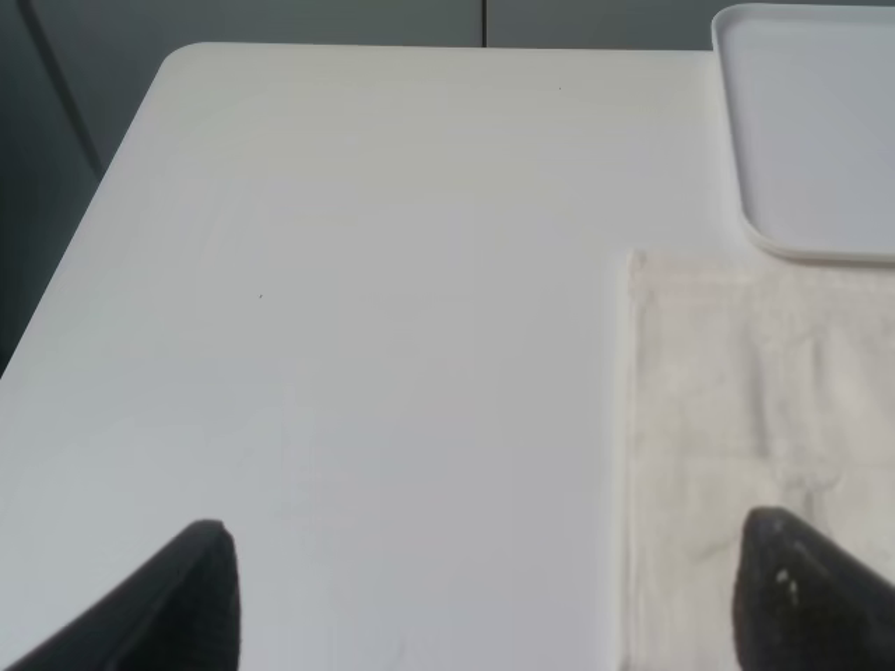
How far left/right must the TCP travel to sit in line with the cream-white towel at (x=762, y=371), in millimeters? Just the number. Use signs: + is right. 165
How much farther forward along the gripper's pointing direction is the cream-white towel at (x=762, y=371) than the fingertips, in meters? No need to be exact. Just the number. 0.32
